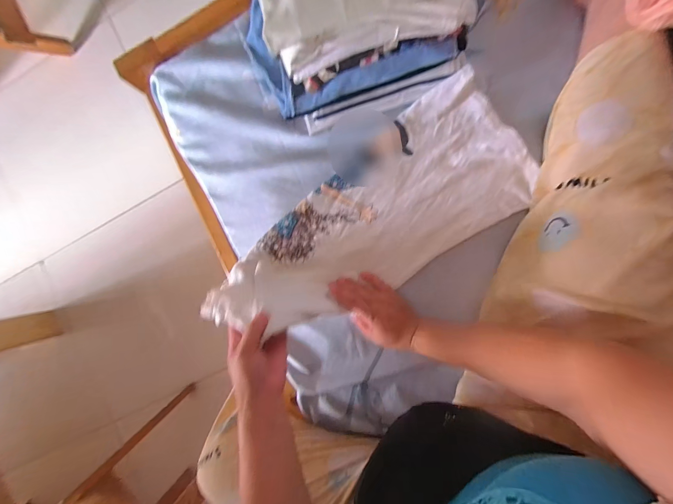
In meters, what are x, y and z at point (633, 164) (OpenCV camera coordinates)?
(0.355, -0.105, 0.357)

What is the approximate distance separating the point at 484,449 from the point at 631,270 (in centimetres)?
33.3

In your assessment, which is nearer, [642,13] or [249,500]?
[249,500]

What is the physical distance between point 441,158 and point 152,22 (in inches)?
52.30

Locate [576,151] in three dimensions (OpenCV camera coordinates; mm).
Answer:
(319, -134, 396)

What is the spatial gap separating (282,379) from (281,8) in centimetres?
45.7

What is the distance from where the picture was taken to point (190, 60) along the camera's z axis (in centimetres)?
52.4

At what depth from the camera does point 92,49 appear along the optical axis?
1.112 meters

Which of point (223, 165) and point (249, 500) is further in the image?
point (223, 165)

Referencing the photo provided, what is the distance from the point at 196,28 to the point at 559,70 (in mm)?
627

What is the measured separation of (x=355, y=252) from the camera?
0.508 metres

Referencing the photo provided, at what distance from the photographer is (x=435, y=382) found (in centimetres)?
50.2

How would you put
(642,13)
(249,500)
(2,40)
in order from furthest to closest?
(2,40), (642,13), (249,500)

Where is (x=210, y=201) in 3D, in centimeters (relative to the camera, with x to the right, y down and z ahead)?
(-23.5, -9.4, 55.7)

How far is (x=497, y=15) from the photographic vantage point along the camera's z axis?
0.471 m

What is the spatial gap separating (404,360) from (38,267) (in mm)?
1397

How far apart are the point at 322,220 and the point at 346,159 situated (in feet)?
0.363

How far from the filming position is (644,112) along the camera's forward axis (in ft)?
1.180

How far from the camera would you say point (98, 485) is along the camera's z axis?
62.0 cm

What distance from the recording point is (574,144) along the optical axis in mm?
399

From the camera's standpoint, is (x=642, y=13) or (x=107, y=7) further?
(x=107, y=7)

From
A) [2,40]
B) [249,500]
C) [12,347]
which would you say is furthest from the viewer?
[12,347]

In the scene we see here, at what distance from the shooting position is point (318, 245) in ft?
1.685
